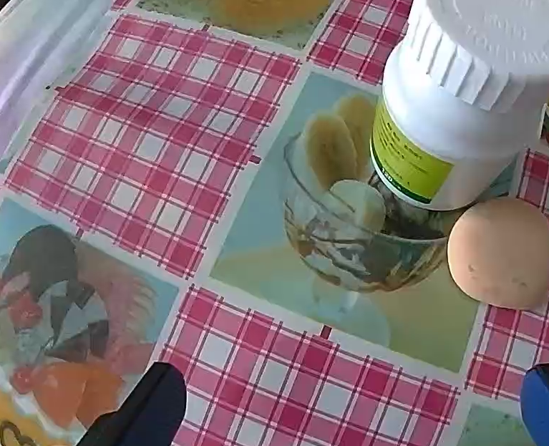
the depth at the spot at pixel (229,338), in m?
about 0.18 m
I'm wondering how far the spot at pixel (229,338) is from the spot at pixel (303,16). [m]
about 0.17 m
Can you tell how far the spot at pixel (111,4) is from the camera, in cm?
about 25 cm
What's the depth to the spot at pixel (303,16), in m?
about 0.23 m
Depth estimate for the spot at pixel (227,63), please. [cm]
about 22 cm
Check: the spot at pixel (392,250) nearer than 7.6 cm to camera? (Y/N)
N
